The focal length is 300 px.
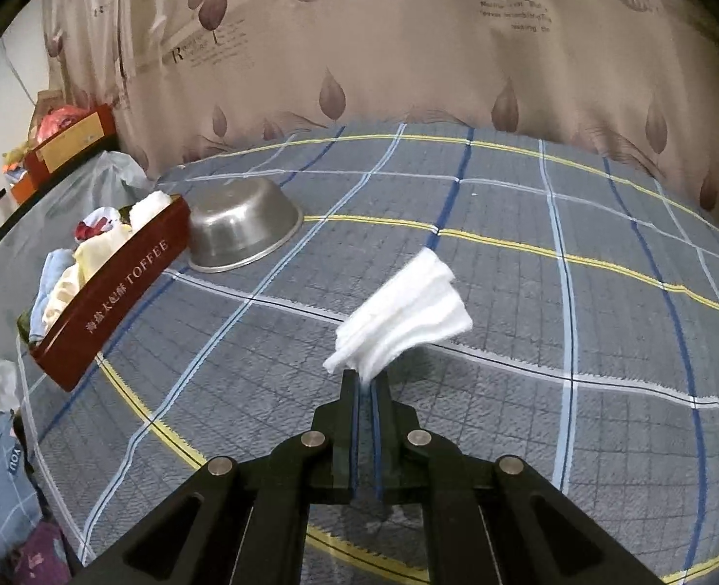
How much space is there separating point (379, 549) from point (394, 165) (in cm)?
36.7

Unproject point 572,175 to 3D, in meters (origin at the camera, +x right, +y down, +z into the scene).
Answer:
(0.262, -0.147, 0.283)

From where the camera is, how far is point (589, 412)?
0.353 ft

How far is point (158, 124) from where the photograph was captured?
20.82 inches

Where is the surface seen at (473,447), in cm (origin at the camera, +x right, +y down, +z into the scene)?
(4.9, 6.7, 11.1)

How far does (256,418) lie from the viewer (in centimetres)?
13.7

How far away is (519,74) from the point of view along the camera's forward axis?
290mm

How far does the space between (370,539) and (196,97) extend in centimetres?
79.3

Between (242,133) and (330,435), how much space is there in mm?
660

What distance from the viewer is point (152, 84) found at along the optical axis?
1.491ft

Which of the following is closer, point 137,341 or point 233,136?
point 137,341

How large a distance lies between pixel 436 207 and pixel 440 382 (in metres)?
0.174

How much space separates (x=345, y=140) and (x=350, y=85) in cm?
10.5

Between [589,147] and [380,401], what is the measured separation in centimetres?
46.5

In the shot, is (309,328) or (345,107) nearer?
(309,328)

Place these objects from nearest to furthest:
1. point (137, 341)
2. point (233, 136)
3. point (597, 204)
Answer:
point (137, 341) < point (597, 204) < point (233, 136)

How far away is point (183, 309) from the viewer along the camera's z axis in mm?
211

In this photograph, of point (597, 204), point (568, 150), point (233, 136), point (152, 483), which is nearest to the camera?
point (152, 483)

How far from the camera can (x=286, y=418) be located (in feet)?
0.444

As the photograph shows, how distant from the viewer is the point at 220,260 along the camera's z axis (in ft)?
0.793

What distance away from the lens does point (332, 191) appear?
0.316m

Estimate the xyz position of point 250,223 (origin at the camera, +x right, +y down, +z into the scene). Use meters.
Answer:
(-0.094, -0.060, 0.241)

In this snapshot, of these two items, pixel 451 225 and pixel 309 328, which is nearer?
pixel 309 328
